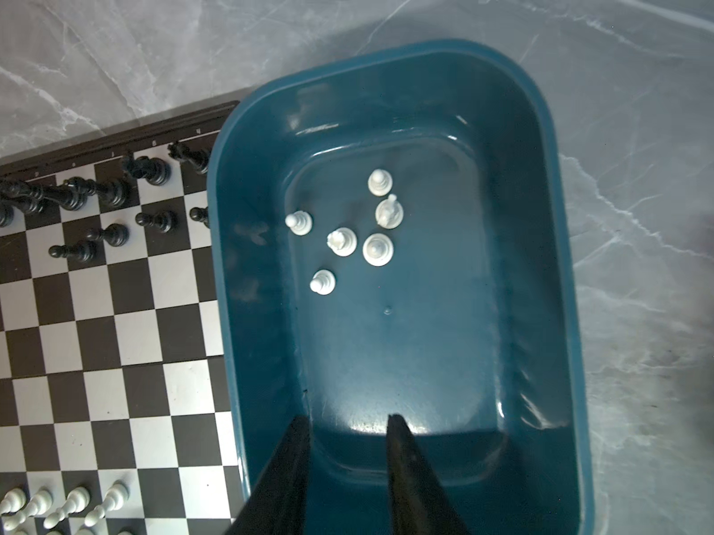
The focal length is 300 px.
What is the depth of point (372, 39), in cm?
20.4
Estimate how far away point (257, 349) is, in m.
0.177
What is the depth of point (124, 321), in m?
0.221
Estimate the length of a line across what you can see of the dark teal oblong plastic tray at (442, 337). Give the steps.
Physical size: about 16.3 cm
Opposite edges: (220, 319), (572, 281)
Apparent size = sqrt((572 - 220)^2 + (319 - 281)^2) = 354 px
